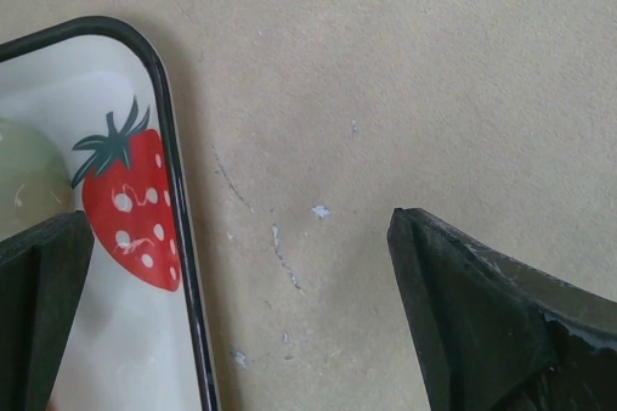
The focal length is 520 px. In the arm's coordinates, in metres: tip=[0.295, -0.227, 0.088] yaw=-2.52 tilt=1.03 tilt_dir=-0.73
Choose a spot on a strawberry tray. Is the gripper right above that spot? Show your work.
Strawberry tray: at (73, 80)
Spot straight below the gripper: (308, 220)
Gap right in the image ≈ -0.113 m
Gap up in the image ≈ 0.065 m
Image right, in the arm's axes = (cos(yaw), sin(yaw)) = (cos(-2.52), sin(-2.52)) = (-0.813, -0.582)
Image up, in the arm's axes = (-sin(yaw), cos(yaw)) = (0.582, -0.813)
Move = gap right × image right + gap up × image up = -0.113 × (-0.813, -0.582) + 0.065 × (0.582, -0.813) = (0.130, 0.013) m
Goal = tip + move = (0.295, -0.227) + (0.130, 0.013) = (0.425, -0.214) m
Length of the move = √(0.130² + 0.013²) = 0.131 m
Lined up (within 0.02 m)? 0.131 ≥ 0.02, so no
